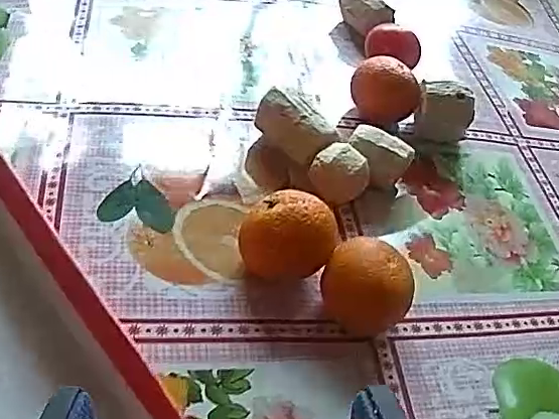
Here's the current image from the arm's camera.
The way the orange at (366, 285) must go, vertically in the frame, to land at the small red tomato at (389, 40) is up.
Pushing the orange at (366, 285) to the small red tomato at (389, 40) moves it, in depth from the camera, farther
